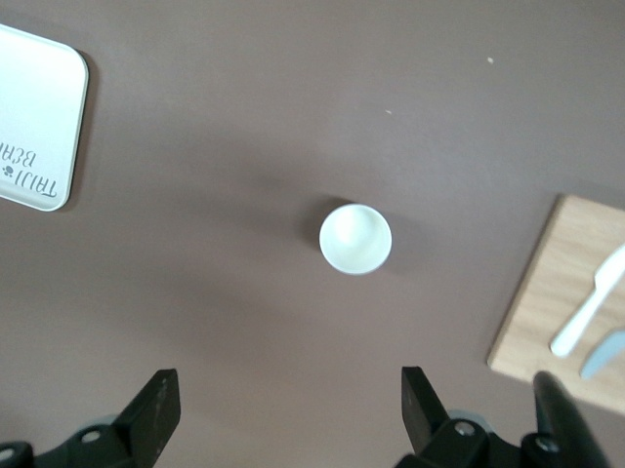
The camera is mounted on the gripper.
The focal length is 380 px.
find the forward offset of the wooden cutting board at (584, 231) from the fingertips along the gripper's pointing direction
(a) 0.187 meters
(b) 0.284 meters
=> (b)
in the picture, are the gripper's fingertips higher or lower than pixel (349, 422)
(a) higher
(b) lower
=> (a)
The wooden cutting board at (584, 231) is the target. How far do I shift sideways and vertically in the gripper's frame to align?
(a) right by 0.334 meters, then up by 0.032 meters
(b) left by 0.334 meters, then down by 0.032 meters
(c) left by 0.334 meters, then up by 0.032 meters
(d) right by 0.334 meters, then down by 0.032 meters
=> (a)
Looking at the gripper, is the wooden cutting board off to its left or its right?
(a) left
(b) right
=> (b)
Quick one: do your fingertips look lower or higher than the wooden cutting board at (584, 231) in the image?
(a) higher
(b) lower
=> (b)
